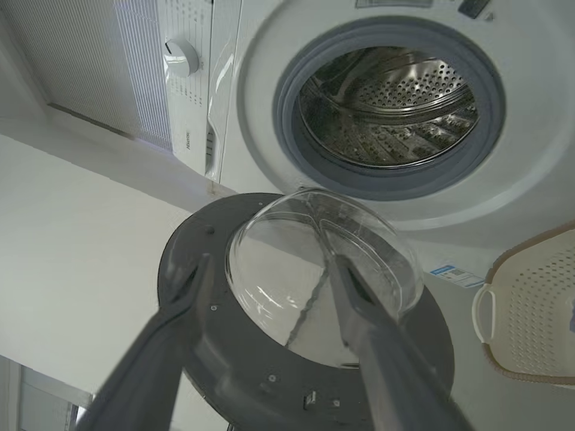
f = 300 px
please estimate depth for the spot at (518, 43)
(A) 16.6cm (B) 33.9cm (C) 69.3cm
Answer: (B)
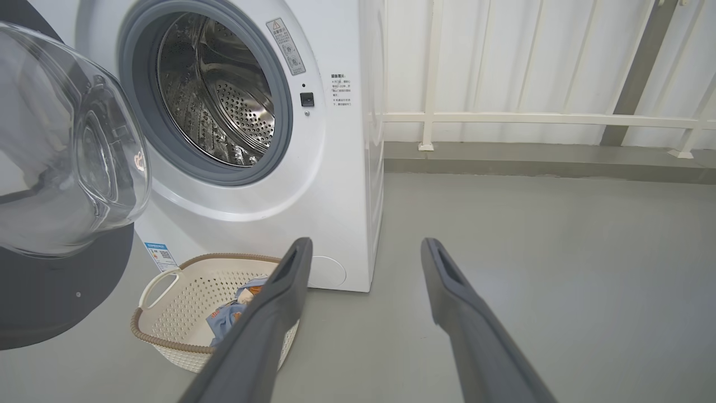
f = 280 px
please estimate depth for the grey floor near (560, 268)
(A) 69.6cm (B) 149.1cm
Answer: (A)
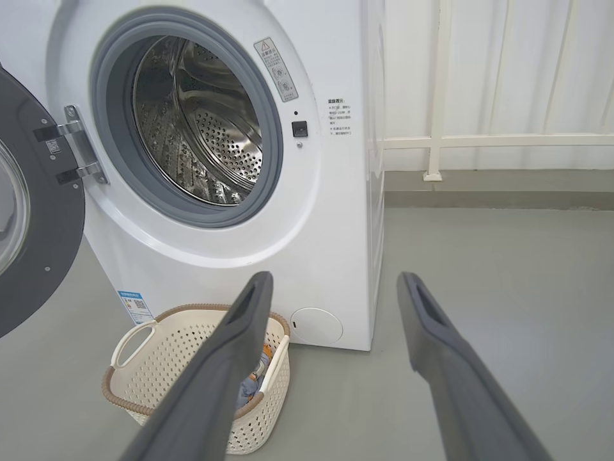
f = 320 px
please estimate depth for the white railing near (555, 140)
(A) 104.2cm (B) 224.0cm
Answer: (A)
